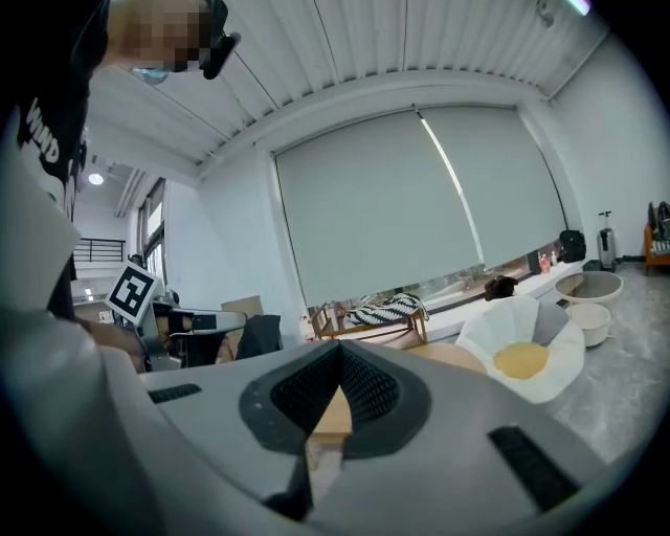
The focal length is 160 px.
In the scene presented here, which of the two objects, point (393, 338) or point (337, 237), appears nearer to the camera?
point (393, 338)

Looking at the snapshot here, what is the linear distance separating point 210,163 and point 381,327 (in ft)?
9.311

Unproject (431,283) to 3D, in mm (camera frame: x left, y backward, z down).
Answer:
(-919, -1469, 211)

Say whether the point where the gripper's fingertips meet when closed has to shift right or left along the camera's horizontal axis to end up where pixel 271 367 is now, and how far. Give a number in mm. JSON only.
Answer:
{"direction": "left", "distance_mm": 26}

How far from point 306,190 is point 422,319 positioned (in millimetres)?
1541

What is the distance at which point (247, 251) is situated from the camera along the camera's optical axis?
147.0 cm

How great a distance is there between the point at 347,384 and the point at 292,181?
1836 mm

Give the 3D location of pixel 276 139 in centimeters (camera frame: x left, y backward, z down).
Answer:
(74.1, -147.3, -141.3)

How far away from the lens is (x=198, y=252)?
165.5 centimetres

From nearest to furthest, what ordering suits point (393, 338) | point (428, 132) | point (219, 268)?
point (393, 338) → point (428, 132) → point (219, 268)

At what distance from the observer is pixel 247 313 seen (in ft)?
4.817

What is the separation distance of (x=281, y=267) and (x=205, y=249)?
1.204 m

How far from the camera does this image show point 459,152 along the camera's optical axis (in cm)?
118.4

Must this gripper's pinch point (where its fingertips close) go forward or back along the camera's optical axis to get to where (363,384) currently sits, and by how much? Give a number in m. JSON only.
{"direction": "back", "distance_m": 0.038}

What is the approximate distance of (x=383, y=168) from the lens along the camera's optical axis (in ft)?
4.448

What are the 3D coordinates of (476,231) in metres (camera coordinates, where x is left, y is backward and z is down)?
(-1.252, -1.181, -0.282)

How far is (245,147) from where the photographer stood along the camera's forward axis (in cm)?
145.9

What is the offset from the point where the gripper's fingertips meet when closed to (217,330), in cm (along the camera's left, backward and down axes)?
(15.9, -6.3, 3.8)

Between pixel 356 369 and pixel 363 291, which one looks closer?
pixel 356 369

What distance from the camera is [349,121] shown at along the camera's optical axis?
4.612ft

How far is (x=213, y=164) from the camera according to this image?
149.8cm

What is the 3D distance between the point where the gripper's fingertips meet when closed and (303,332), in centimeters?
142.4

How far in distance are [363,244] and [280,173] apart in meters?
1.257

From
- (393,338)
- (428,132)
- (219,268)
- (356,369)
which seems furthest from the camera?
(219,268)

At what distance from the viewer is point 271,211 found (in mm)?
1397

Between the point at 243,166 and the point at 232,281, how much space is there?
1315 mm

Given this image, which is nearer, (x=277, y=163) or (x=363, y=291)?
(x=363, y=291)
